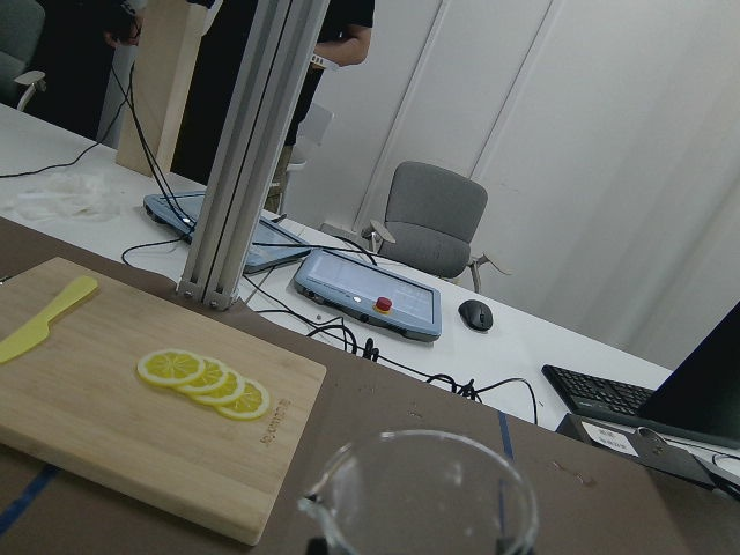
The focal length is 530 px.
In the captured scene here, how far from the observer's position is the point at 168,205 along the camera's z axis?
3.507ft

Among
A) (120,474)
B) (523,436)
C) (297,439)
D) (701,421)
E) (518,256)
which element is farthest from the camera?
(518,256)

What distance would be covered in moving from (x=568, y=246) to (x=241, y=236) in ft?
7.37

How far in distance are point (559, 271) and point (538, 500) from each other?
2.20m

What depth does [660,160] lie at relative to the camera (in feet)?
7.80

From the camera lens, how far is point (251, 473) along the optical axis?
1.408 feet

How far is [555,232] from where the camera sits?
2.55 metres

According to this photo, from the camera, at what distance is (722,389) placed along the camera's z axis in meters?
0.74

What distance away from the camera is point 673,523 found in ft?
2.02

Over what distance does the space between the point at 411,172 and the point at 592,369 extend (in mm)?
1116

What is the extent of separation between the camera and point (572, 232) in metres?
2.54

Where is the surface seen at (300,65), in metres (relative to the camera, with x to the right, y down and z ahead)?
(-0.072, -0.213, 0.540)

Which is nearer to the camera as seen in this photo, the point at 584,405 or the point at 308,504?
the point at 308,504

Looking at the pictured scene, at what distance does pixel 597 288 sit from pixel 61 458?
2596 millimetres

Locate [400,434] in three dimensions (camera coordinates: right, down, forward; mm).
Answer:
(31, 167, 564)

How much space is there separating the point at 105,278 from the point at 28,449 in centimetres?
24.7

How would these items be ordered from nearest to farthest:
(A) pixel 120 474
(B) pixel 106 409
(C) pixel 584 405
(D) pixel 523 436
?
(A) pixel 120 474 < (B) pixel 106 409 < (D) pixel 523 436 < (C) pixel 584 405

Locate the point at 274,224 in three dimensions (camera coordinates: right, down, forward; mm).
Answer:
(-213, -112, 1176)

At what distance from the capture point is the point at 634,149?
2.38m

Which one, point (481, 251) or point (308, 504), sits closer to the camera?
point (308, 504)

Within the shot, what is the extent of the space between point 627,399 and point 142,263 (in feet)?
3.14

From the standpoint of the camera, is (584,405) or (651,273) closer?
(584,405)

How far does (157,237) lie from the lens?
994 mm
